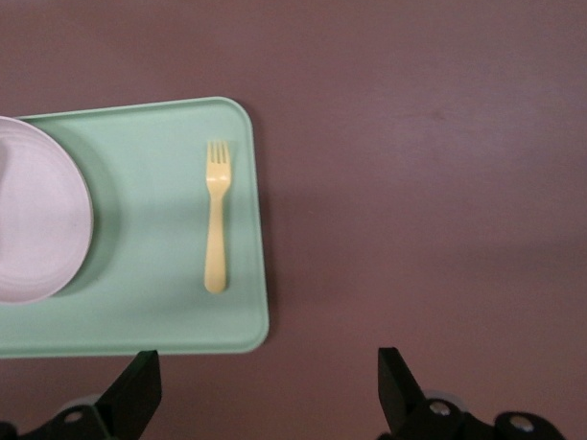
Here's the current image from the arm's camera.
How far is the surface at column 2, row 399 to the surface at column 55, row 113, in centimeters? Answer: I get 34.7 cm.
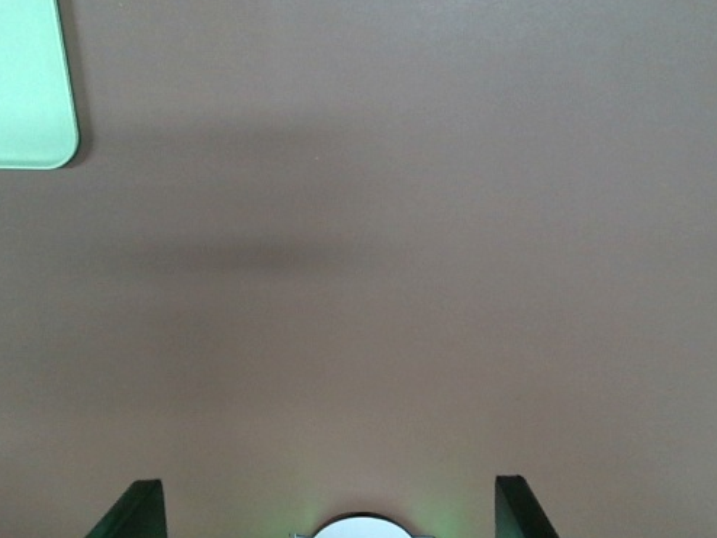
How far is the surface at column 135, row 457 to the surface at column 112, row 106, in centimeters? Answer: I get 40.8 cm.
